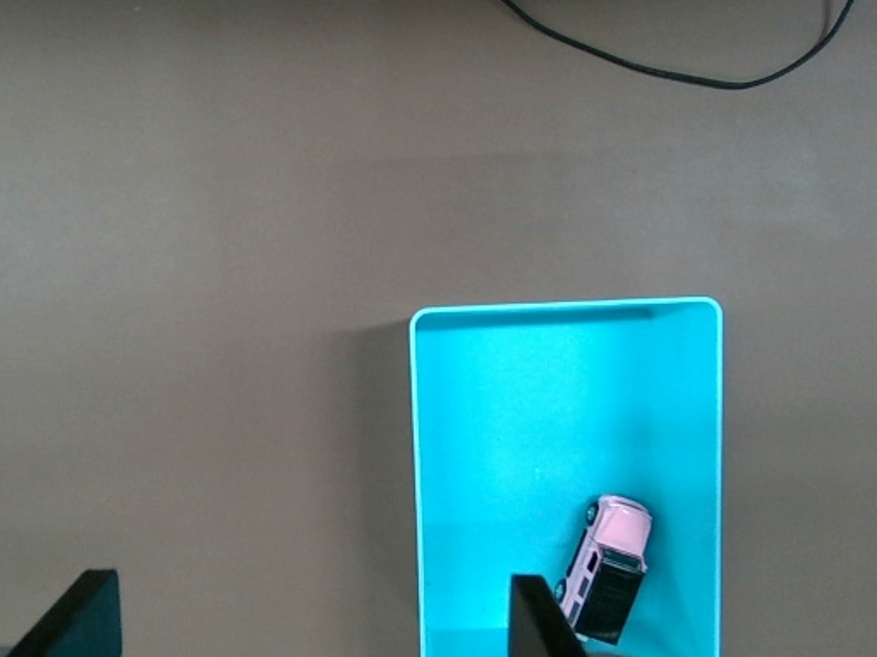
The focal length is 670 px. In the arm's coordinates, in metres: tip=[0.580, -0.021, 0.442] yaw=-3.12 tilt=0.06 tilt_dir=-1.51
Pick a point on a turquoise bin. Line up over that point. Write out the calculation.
Turquoise bin: pixel (553, 405)
Spot straight below the gripper: (348, 392)
Offset right in the image ≈ 0.175 m
Offset up in the image ≈ -0.013 m
Image right, in the arm's axes = (cos(yaw), sin(yaw)) = (cos(-3.12), sin(-3.12)) = (-1.000, -0.022)
Image up, in the arm's axes = (-sin(yaw), cos(yaw)) = (0.022, -1.000)
Move = offset right × image right + offset up × image up = 0.175 × (-1.000, -0.022) + (-0.013) × (0.022, -1.000) = (-0.175, 0.009) m
New position = tip + move = (0.580, -0.021) + (-0.175, 0.009) = (0.405, -0.012) m
Length of the move = √((-0.175)² + 0.009²) = 0.175 m
Lined up already (within 0.02 m)? 0.175 ≥ 0.02, so no
